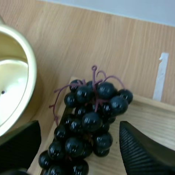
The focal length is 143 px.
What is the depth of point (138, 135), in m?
0.087
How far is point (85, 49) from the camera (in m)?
0.248
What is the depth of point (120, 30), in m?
0.255
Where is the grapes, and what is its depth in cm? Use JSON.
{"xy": [91, 120], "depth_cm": 14.4}
